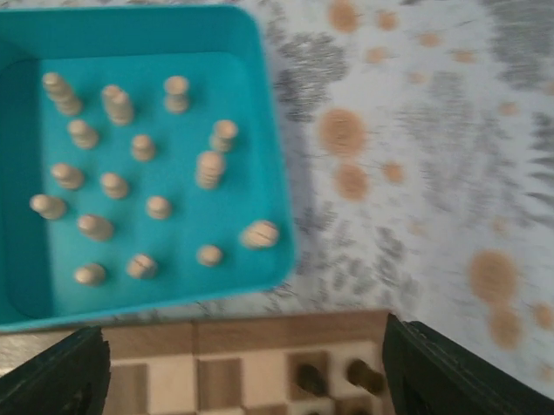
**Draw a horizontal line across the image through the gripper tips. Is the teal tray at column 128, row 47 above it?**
Yes.

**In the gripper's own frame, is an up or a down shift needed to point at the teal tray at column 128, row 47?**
Up.

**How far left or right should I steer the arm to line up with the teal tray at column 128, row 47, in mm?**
Left by 94 mm.

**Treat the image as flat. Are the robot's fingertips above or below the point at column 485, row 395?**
Above.

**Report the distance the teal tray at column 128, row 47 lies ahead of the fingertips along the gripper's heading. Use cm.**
Roughly 22.3 cm.

